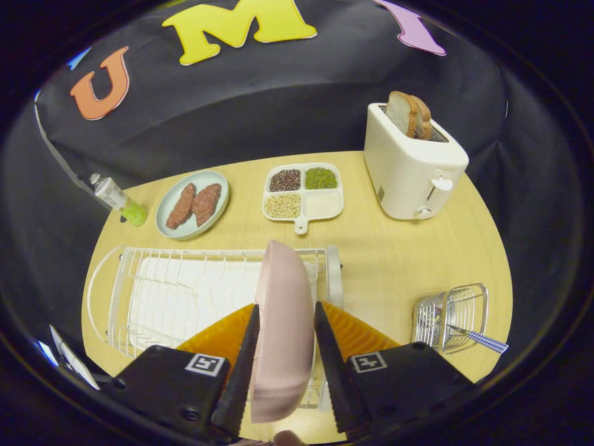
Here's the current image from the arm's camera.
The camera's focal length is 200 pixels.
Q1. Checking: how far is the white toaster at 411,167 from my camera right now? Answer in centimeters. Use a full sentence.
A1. The white toaster at 411,167 lies at roughly 24 centimeters from the camera.

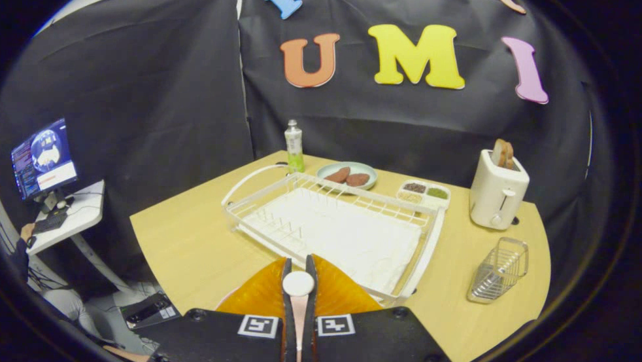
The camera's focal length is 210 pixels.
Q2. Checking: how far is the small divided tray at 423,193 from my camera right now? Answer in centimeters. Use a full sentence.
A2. The small divided tray at 423,193 lies at roughly 58 centimeters from the camera.

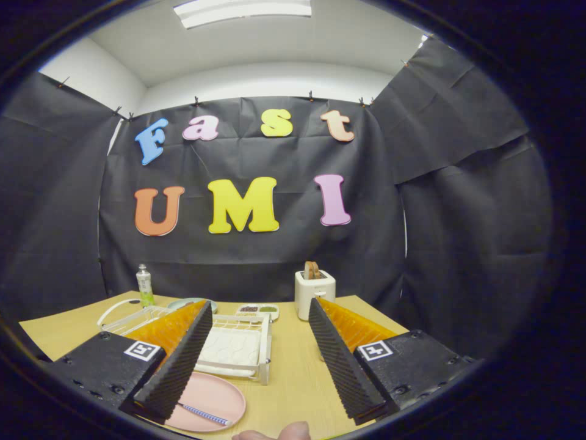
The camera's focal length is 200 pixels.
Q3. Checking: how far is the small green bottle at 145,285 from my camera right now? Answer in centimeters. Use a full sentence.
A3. The small green bottle at 145,285 lies at roughly 55 centimeters from the camera.

